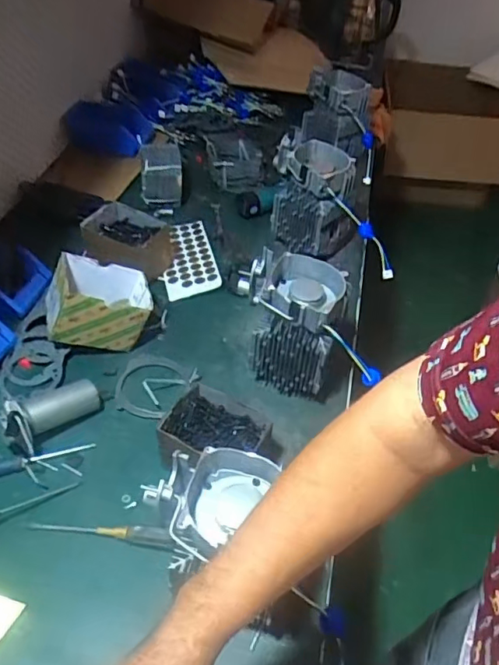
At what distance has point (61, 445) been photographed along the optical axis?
80.4 centimetres

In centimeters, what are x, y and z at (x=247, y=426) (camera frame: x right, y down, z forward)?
(-0.3, 13.5, 76.4)

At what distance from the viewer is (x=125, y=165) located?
1.33 meters

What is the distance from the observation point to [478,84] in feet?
7.31

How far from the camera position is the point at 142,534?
0.69 metres

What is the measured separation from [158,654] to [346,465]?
0.20 m

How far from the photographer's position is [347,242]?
1133 millimetres

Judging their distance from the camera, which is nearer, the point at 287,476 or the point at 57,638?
the point at 287,476

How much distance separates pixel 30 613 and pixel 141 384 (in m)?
0.36

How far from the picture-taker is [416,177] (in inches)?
98.81

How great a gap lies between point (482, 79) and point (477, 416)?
2.38m

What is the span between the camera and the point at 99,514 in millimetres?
728

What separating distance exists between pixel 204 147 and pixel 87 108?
282 mm

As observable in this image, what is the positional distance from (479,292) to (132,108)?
60.23 inches

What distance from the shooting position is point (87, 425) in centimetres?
83.2

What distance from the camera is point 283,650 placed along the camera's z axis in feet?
2.04

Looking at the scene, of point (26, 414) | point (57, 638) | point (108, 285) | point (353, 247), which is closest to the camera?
point (57, 638)

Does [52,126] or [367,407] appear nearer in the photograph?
[367,407]

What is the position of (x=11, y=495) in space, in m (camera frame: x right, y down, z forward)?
(-0.322, 0.223, 0.741)

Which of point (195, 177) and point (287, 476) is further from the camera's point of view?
point (195, 177)

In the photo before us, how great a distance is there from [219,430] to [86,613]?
28.1 cm

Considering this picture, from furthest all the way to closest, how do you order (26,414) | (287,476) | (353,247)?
1. (353,247)
2. (26,414)
3. (287,476)

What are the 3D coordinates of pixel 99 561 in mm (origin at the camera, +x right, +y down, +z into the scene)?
(-187, 288, 667)
